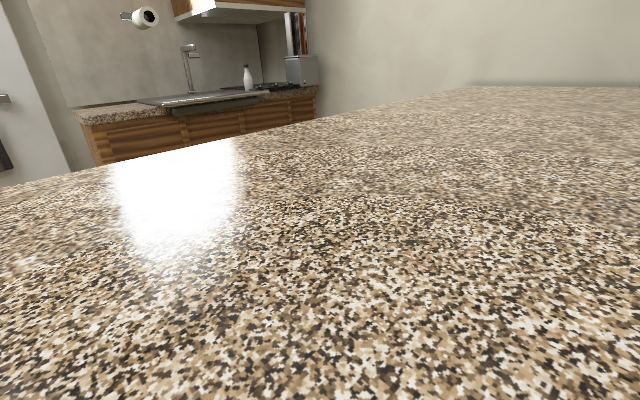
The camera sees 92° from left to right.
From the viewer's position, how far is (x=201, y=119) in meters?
1.946

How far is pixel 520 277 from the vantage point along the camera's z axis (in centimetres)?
25.3

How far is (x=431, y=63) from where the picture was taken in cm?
180.6

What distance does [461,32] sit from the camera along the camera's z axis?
163.8cm

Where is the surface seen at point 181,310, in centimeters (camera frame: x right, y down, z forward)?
(-10.9, 8.7, 24.2)

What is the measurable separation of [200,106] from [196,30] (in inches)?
40.37

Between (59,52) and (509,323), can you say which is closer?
(509,323)

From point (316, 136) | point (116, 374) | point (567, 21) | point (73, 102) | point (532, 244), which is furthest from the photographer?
point (73, 102)

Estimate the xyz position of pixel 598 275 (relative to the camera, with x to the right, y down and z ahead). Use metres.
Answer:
(0.227, 0.061, 0.250)

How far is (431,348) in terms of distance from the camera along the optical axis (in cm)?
19.7

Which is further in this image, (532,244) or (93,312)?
(532,244)

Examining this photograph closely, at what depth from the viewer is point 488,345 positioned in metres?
0.197

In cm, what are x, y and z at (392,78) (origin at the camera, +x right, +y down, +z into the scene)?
(47.8, -80.0, 202.4)

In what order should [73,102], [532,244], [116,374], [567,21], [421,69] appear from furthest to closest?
[73,102] > [421,69] > [567,21] > [532,244] > [116,374]

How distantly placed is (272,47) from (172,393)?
305.9cm

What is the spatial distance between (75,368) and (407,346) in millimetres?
217

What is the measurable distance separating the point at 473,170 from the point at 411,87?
164.0 centimetres

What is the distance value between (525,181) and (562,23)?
4.584 feet

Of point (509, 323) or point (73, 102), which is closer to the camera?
point (509, 323)

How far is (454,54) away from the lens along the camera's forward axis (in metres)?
1.698

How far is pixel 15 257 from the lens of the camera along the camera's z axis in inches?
13.00

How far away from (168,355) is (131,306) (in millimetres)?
71

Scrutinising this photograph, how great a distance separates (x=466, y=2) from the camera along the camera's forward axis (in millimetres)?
1576
